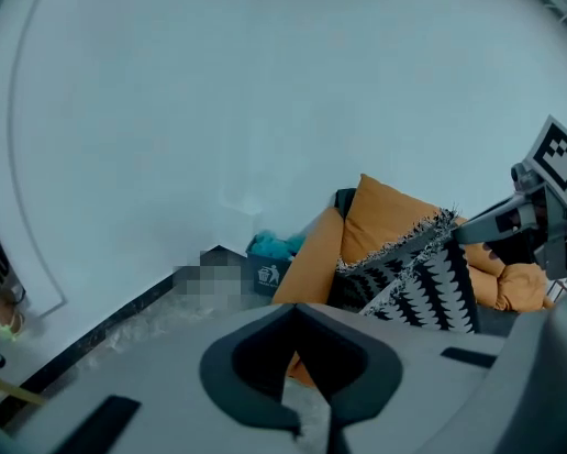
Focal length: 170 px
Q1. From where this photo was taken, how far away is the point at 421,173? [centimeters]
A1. 60.8

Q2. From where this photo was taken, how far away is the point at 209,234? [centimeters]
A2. 96.6

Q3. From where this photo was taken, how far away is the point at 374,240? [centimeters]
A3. 56.8

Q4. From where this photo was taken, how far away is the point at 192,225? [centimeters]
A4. 82.4

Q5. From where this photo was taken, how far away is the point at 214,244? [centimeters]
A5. 103.5

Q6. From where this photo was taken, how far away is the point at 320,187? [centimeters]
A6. 81.5

